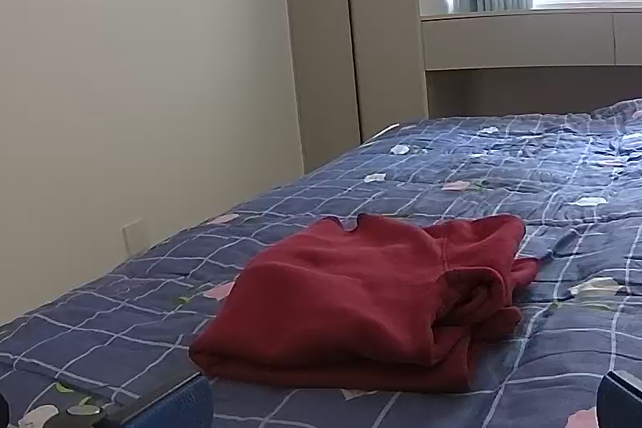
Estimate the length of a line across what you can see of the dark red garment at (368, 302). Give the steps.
True size ≈ 21.7 cm
Edges: (224, 302), (512, 303)
Apparent size = √((512 - 224)² + (303 - 302)²) = 288 px
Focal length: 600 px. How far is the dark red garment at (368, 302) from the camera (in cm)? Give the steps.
Depth = focal length · true size / apparent size = 600 · 21.7 / 288 = 45.2 cm
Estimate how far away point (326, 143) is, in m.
2.342
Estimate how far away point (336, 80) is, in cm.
224.6
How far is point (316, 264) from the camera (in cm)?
50.4
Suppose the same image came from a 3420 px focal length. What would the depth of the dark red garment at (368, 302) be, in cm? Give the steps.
Depth = focal length · true size / apparent size = 3420 · 21.7 / 288 = 257.7 cm
